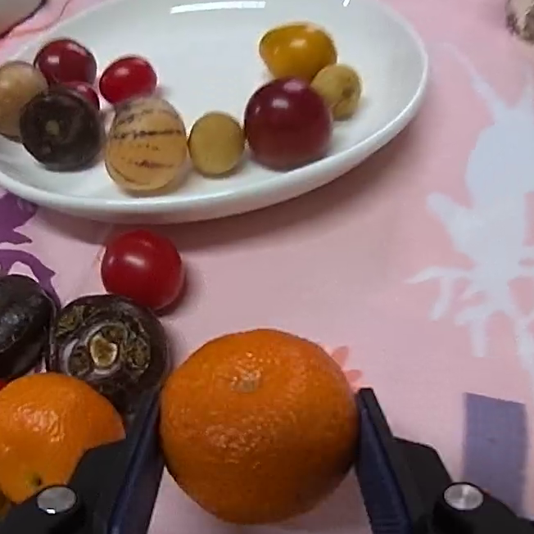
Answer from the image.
Prompt: Which arrow key, left or right, moves a cursor on this image from the round orange @ (257, 415) toward the tan round fruit @ (147, 134)?
Response: left

Prompt: In the camera image, is it false that the tan round fruit @ (147, 134) isn't on the round orange @ (257, 415)'s right?
Response: no

Prompt: In top-left-origin pixel coordinates, would checking whether the y of the round orange @ (257, 415) is below the y of the tan round fruit @ (147, 134) numerically return true?
Response: no

Prompt: If pixel rows were numbered from the bottom of the photo upward, which of the round orange @ (257, 415) or the tan round fruit @ (147, 134) would sit on a higher-numbered row?
Response: the tan round fruit

